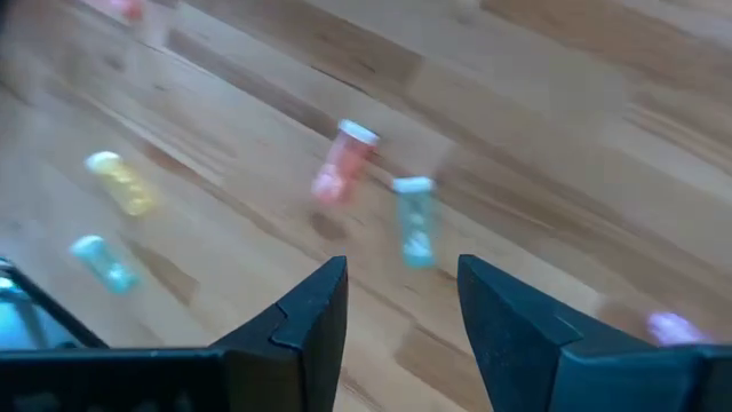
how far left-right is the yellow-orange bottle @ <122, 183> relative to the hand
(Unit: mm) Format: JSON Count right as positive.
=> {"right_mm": -260}
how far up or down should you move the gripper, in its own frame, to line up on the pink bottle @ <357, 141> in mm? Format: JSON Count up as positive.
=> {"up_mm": 2}
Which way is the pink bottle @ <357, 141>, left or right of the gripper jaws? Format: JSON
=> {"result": "left"}
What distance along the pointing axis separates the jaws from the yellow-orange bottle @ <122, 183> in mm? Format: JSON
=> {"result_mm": 253}
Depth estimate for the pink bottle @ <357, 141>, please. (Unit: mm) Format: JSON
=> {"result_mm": 291}
